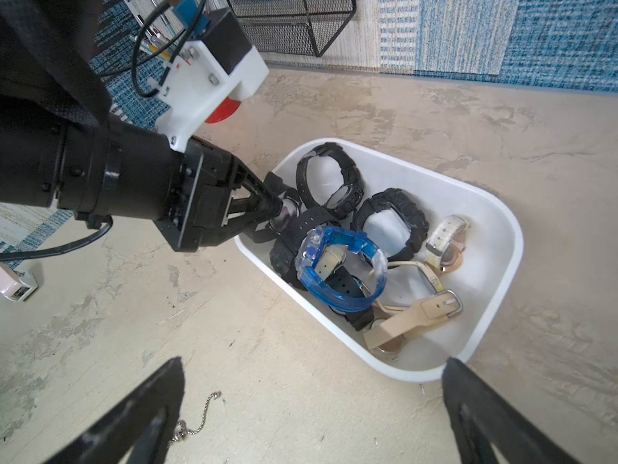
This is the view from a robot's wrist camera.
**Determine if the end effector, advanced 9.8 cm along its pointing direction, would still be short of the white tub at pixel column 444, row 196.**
yes

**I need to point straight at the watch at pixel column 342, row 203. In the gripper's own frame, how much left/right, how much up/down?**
right: 31 mm, down: 21 mm

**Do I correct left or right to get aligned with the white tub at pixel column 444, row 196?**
right

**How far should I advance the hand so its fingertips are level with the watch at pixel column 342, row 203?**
215 mm

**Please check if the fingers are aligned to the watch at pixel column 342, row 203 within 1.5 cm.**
no

